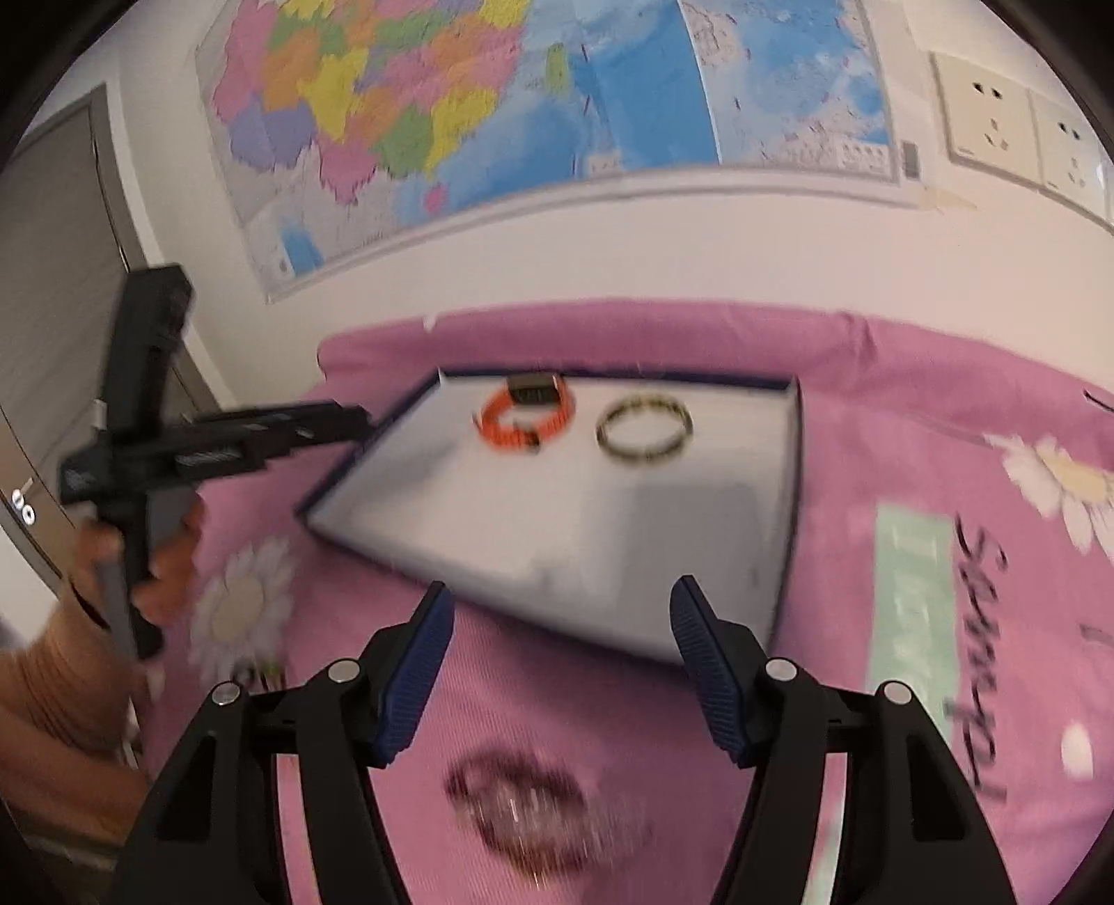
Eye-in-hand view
Of the pink cloth at (582, 724) and the orange smartwatch at (528, 390), the more distant from the viewpoint is the orange smartwatch.
To grasp the orange smartwatch at (528, 390), the gripper must open about 7 centimeters.
The direct distance between the pink cloth at (582, 724) and the orange smartwatch at (528, 390) works out to 24 centimeters.
